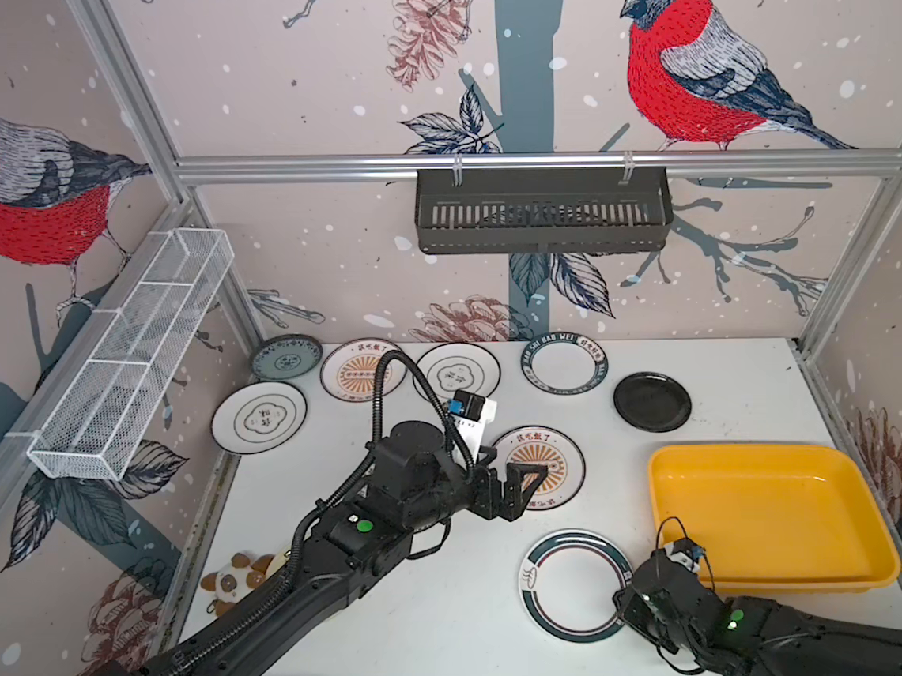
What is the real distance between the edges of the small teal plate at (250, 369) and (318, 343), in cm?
14.6
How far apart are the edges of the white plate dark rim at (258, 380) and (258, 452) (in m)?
0.162
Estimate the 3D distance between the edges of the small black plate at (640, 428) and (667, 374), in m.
0.128
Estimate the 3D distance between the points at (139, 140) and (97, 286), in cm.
25.1
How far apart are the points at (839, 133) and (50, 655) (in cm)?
134.0
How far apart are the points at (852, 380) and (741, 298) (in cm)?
26.5
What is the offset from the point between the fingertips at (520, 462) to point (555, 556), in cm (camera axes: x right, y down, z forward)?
6.0, 16.9, 15.8
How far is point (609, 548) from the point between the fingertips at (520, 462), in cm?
25.9
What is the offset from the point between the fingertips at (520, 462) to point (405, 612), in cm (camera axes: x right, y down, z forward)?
-17.4, 24.4, 11.8
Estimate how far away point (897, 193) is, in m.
0.967
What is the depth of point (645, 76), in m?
0.873
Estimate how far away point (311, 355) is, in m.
1.213
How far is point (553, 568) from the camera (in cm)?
90.7
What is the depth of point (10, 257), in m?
0.668
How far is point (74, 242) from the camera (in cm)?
76.2
